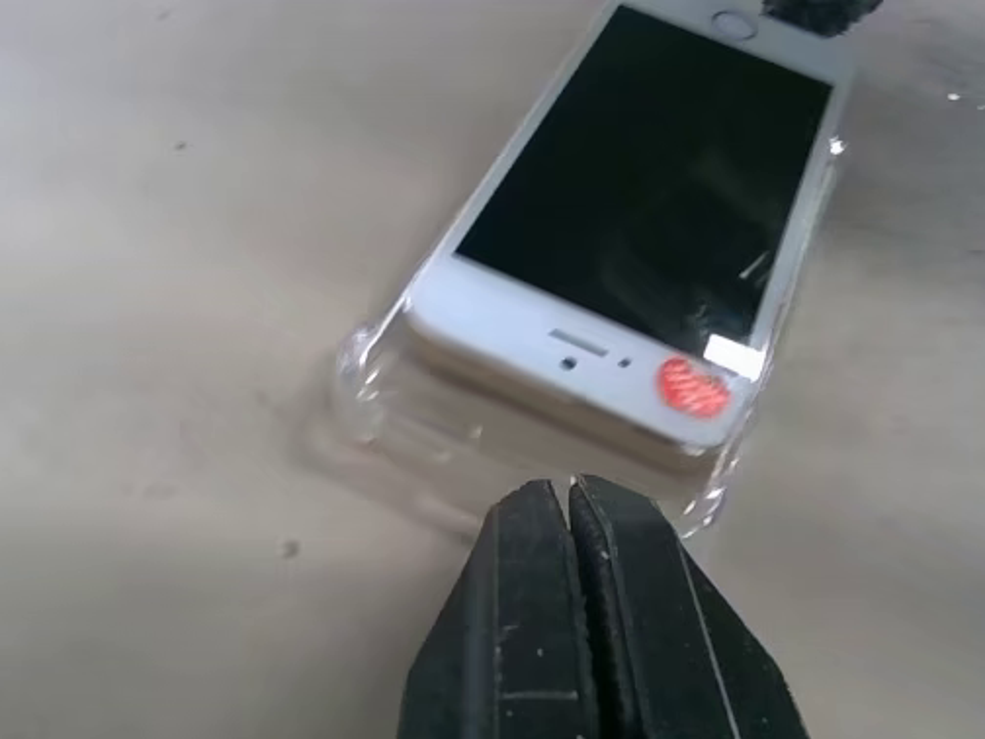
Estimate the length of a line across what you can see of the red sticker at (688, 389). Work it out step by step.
Actual size ≈ 1.1 cm
Opposite edges: (657, 370), (722, 410)
Size in the image = √((722 − 657)² + (410 − 370)²) = 76 px
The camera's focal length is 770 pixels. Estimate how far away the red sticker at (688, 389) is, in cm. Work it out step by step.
Depth = focal length × actual size ÷ size in the image = 770 × 1.1 ÷ 76 = 11.1 cm
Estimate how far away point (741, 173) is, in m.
0.143
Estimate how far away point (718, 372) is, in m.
0.117
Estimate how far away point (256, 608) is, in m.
0.092
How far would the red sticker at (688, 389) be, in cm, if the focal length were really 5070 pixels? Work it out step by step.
Depth = focal length × actual size ÷ size in the image = 5070 × 1.1 ÷ 76 = 73.4 cm
